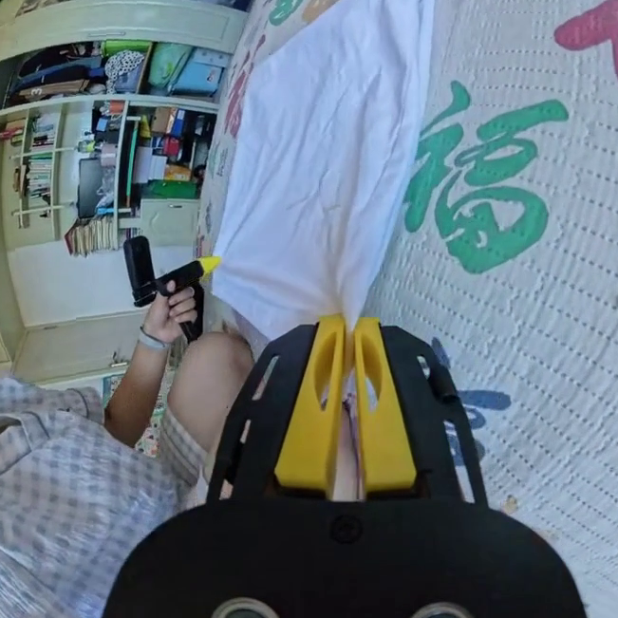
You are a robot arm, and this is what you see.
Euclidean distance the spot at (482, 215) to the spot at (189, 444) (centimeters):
47.9
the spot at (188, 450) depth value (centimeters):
38.5
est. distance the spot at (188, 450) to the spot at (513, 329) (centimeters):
46.9
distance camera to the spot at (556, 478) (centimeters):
7.7
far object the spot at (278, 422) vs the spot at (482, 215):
spot at (482, 215)
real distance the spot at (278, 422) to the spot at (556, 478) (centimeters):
14.2
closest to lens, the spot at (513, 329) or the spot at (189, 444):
spot at (513, 329)
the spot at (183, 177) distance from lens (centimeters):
202.8
